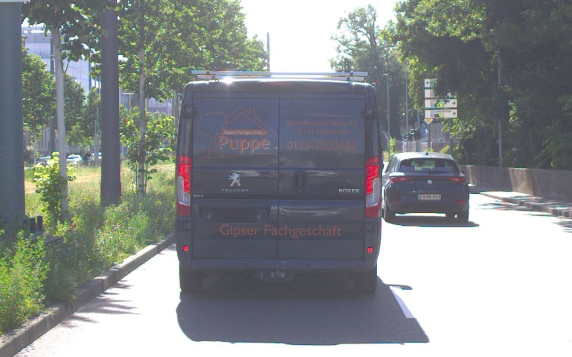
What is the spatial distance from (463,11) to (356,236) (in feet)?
127

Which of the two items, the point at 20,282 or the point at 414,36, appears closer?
the point at 20,282

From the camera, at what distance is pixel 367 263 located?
14501 millimetres

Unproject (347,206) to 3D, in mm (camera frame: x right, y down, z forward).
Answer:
(571, 259, 14293)

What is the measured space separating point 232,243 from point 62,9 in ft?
30.2

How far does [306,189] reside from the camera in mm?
14470

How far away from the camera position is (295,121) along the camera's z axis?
14.4 meters

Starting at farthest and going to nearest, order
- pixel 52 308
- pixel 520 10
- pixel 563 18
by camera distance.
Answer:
pixel 520 10 > pixel 563 18 > pixel 52 308

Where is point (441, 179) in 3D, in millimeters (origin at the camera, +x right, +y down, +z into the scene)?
(3103, 17, 30721)

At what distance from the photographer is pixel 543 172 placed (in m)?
48.3

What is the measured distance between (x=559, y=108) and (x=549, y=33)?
3.69 m

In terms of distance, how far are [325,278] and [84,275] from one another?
2397mm

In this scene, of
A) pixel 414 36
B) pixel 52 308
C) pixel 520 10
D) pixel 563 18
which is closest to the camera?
pixel 52 308

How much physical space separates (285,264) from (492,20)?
42.1 metres

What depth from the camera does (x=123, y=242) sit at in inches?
769

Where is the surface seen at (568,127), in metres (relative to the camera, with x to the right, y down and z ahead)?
(8.66, -1.55, 47.25)

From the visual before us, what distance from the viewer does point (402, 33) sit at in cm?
6947

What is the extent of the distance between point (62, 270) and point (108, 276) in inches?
61.0

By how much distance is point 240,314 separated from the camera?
1380 cm

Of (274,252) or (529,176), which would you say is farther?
(529,176)

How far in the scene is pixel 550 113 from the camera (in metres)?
52.8

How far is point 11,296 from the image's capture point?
38.3 ft

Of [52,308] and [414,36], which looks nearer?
[52,308]
